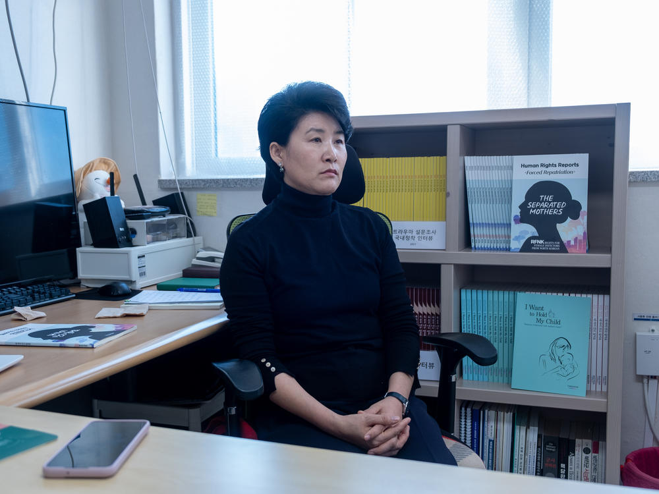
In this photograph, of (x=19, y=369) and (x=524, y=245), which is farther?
(x=524, y=245)

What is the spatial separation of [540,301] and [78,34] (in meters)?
2.13

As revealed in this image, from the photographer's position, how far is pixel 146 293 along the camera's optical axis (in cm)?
175

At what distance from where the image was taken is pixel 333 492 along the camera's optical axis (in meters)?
0.56

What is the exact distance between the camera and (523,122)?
5.56 feet

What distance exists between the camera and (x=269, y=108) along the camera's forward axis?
56.5 inches

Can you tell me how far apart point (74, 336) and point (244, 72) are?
5.21 ft

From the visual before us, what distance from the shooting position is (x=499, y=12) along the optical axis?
6.89ft

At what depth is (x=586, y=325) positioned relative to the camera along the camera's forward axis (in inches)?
65.7

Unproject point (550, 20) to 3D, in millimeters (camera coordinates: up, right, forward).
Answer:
(839, 819, 2043)

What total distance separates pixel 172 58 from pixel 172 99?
0.19m

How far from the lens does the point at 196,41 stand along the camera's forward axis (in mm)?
2541

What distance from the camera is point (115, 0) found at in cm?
249

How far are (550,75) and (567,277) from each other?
2.49 feet

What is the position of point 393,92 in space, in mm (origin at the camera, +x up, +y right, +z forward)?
(633, 261, 2260)

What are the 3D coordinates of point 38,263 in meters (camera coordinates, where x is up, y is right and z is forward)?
(-0.05, -0.95, 1.80)

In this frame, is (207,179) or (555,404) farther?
(207,179)

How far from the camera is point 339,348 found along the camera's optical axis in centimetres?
136

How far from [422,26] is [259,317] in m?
1.48

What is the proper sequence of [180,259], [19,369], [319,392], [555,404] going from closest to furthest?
[19,369], [319,392], [555,404], [180,259]

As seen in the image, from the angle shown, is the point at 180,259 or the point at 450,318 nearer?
the point at 450,318

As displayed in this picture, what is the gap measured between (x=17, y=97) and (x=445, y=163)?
1.56 m

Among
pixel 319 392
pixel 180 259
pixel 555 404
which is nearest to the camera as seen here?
pixel 319 392
